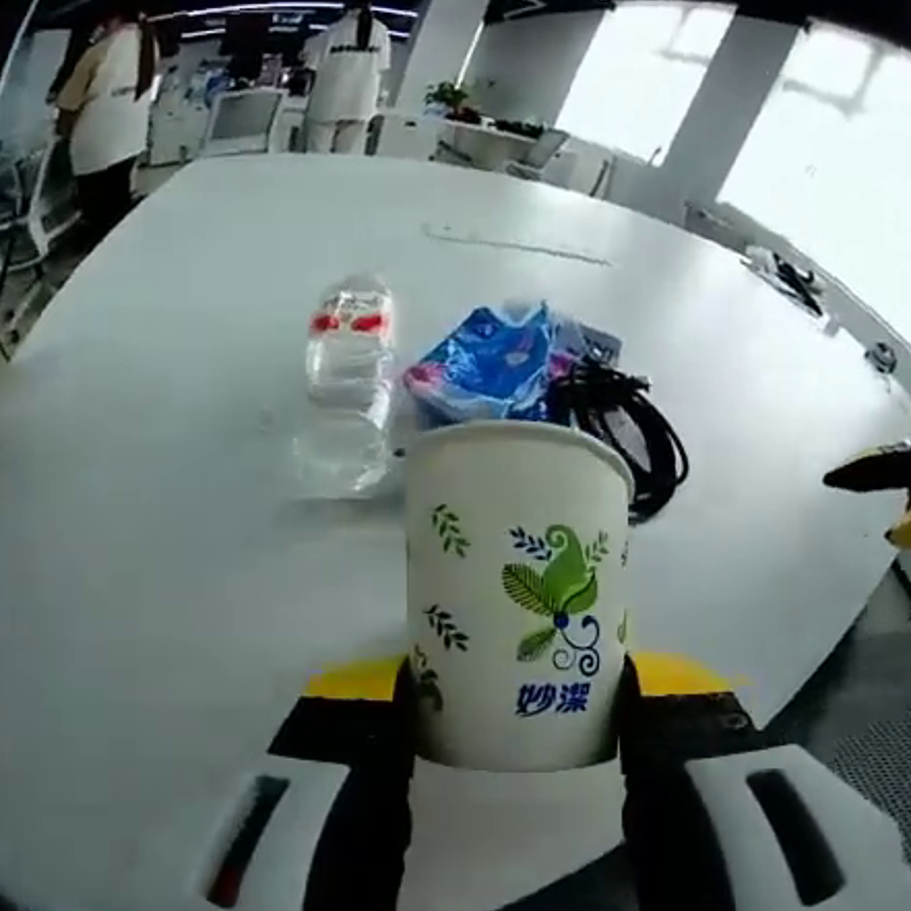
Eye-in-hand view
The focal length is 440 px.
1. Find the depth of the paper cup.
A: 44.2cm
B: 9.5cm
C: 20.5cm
B
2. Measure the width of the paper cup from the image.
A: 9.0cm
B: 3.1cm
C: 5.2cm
C
